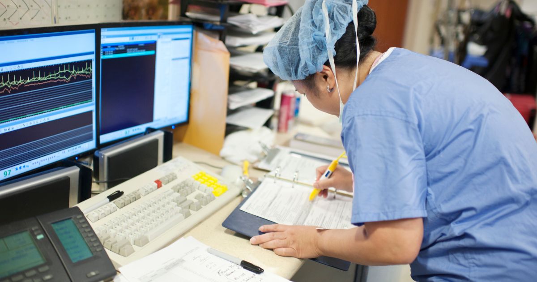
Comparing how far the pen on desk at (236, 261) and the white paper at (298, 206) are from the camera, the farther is the white paper.
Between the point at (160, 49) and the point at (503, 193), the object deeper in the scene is the point at (160, 49).
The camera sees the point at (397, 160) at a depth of 3.9 ft.
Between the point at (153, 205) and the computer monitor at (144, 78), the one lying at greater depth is the computer monitor at (144, 78).
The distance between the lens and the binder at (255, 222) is 4.8 ft.
